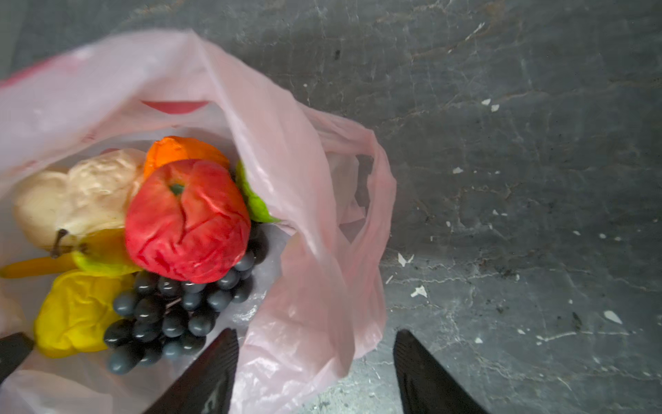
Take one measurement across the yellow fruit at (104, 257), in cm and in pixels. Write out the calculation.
True size ≈ 3.3 cm
Opposite edges: (97, 231), (110, 276)
Size in the image = √((110 - 97)² + (276 - 231)²) = 47 px
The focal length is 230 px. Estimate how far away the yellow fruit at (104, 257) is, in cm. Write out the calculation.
Distance from the camera = focal length · true size / size in the image = 230 · 3.3 / 47 = 16.1 cm
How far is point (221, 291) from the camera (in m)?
0.180
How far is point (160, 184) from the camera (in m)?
0.138
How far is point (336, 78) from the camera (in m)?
0.211
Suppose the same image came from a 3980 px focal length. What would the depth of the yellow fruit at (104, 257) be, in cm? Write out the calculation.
Distance from the camera = focal length · true size / size in the image = 3980 · 3.3 / 47 = 279.4 cm
